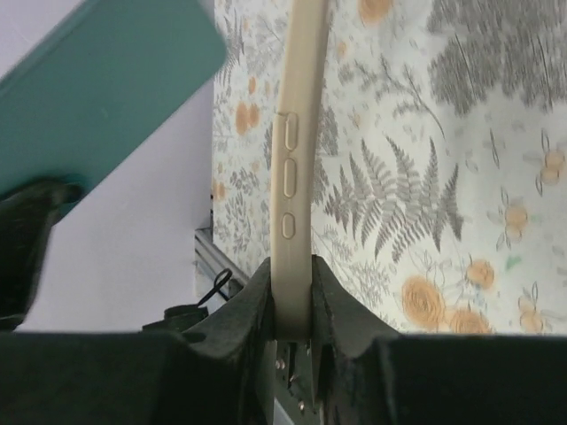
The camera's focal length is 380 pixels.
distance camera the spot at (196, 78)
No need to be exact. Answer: 20 cm
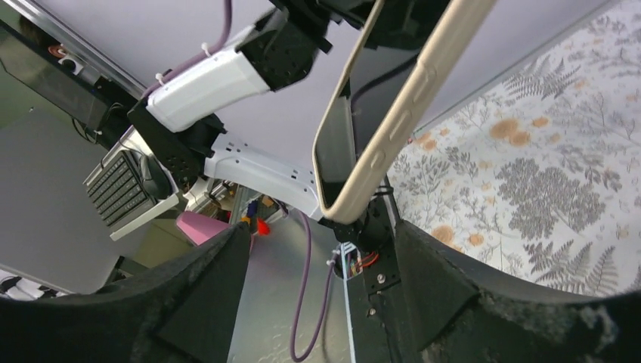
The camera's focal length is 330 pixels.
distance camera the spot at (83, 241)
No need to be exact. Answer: 195 cm
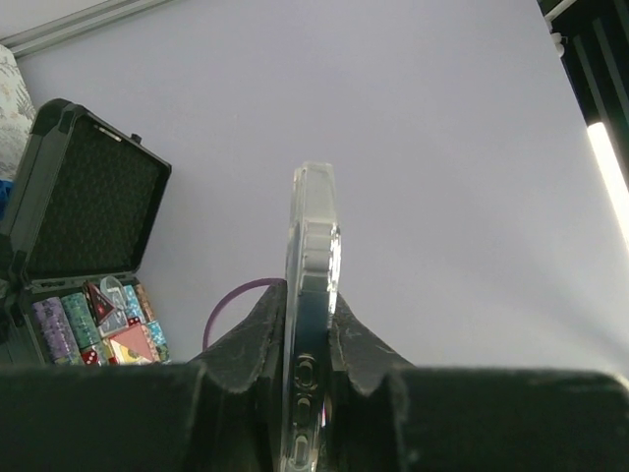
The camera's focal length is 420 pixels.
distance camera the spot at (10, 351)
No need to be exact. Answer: 45 cm
